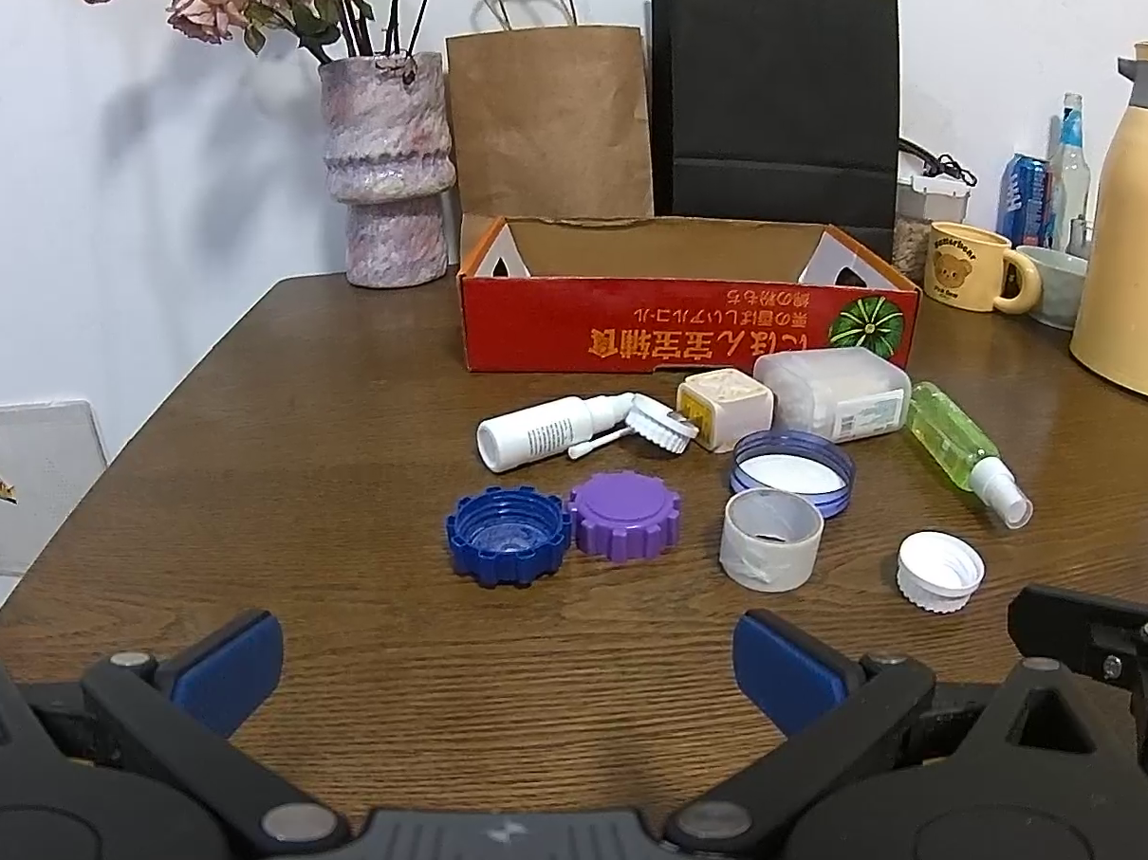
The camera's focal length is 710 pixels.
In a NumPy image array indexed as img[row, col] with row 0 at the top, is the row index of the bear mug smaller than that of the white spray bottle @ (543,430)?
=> yes
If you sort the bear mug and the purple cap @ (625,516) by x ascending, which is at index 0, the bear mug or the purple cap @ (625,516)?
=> the purple cap
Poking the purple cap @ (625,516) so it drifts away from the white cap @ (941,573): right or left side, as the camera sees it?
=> right
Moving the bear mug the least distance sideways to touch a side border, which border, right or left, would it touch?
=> right
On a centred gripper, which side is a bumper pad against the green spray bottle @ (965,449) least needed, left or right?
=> left
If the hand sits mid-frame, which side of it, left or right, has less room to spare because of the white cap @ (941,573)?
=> right
